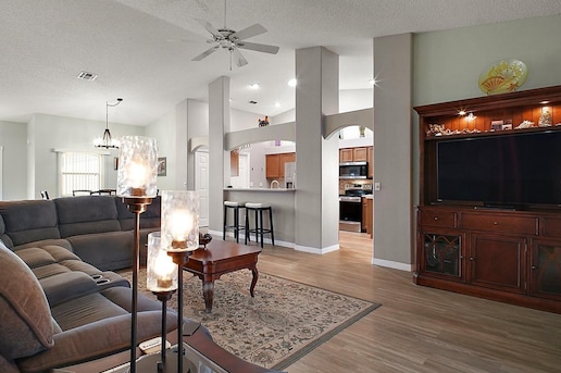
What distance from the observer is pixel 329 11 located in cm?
414

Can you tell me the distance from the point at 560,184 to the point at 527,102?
2.86ft

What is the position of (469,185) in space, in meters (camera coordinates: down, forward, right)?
(-0.02, 3.84, 2.17)

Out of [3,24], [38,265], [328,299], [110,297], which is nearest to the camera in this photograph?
[110,297]

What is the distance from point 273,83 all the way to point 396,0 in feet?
13.0

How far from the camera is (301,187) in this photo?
19.0 ft

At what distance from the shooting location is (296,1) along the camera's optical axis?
3960mm

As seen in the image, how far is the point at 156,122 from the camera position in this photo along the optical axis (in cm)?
951

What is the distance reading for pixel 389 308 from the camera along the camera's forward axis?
3.28 metres

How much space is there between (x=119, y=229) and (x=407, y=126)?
173 inches

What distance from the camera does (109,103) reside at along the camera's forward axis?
8.08 m

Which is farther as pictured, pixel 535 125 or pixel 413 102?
pixel 413 102

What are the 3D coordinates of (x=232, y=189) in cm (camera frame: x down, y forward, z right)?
(7, 698, -105)

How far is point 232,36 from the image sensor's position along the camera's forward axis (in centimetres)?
377

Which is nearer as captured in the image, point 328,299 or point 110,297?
point 110,297

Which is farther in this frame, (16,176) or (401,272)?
(16,176)

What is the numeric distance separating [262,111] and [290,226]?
15.5 ft

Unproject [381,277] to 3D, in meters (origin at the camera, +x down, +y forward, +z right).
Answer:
(1.17, 4.27, 1.29)

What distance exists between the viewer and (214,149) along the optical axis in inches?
287

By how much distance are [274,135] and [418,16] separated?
123 inches

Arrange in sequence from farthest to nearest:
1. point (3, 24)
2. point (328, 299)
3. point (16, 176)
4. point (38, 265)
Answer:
point (16, 176) > point (3, 24) > point (328, 299) > point (38, 265)

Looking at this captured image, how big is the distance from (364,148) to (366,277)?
4758mm

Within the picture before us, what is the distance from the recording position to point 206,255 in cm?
331
